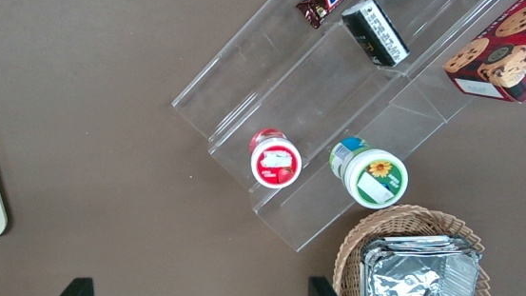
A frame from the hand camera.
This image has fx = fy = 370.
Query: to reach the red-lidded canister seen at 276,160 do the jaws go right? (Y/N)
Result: Y
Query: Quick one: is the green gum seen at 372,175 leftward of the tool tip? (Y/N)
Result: N
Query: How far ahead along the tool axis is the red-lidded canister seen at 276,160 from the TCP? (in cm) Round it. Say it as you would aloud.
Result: twenty-five centimetres
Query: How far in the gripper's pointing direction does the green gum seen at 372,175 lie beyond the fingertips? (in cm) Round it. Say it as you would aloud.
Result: eighteen centimetres
